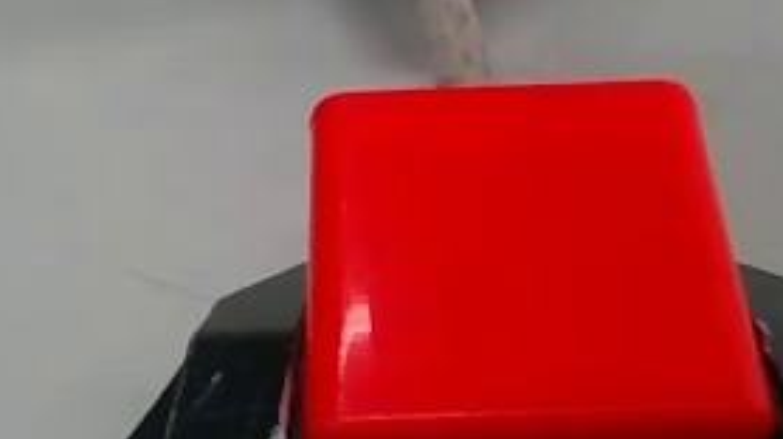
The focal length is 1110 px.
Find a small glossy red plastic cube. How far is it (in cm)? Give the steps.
Pixel: (539, 409)
Endpoints: (308, 357), (753, 340)
Size in pixels = √((753 - 308)² + (357 - 340)²) = 445 px
Real size ≈ 2.7 cm
Distance from the camera = focal length × real size / size in pixels = 1110 × 2.7 / 445 = 6.7 cm
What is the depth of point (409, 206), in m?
0.074
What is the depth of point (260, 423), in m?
0.066
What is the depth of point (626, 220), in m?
0.072
